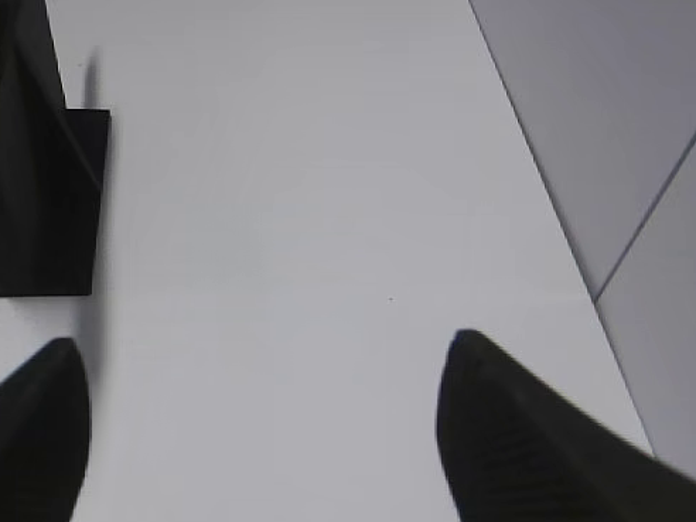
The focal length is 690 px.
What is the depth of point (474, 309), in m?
0.41
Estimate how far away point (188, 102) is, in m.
0.50
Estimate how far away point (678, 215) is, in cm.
35.2
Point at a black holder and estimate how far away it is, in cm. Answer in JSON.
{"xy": [36, 186], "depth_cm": 38.8}
